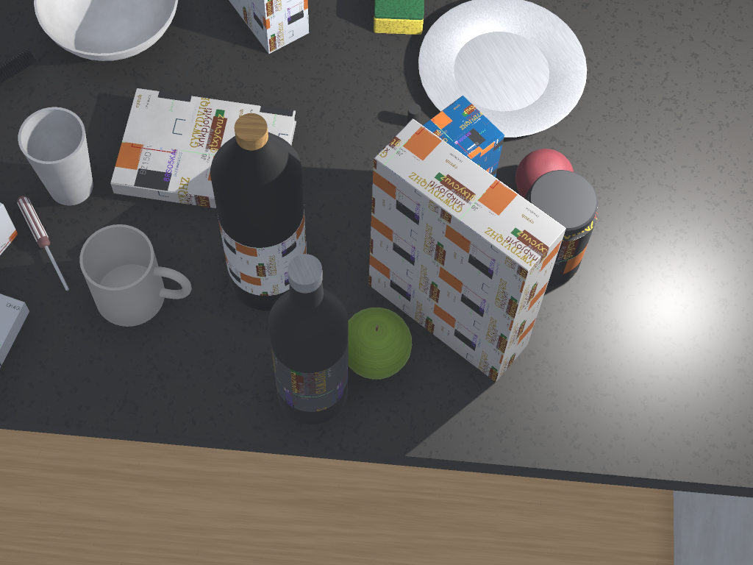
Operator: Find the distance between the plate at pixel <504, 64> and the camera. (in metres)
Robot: 1.59
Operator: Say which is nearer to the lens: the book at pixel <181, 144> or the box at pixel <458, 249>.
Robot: box
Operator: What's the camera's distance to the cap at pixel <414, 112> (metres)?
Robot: 1.53
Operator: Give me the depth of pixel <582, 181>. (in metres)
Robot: 1.37
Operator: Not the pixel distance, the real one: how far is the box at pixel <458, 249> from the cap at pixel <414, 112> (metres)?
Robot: 0.34
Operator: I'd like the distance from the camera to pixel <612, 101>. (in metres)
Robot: 1.58
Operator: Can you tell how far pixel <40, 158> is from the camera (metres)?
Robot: 1.47
